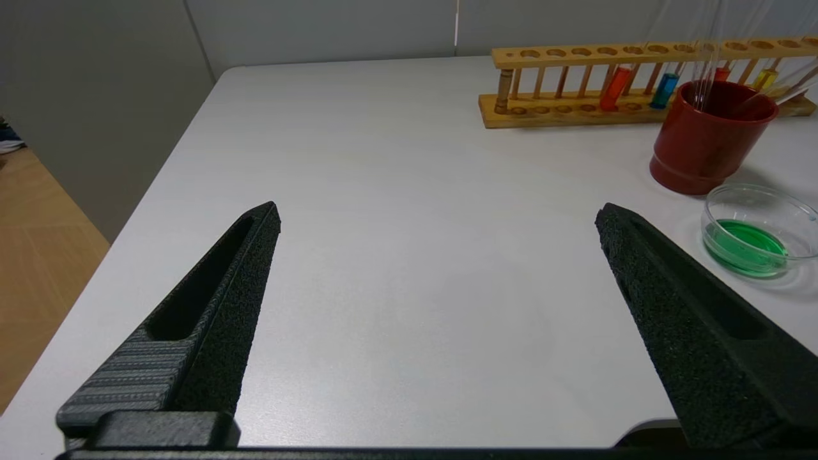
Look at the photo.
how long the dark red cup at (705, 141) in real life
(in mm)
about 113 mm
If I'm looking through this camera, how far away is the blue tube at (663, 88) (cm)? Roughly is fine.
about 50 cm
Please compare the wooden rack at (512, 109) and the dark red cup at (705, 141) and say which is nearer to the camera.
the dark red cup
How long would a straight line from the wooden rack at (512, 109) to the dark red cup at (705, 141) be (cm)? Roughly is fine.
about 22 cm
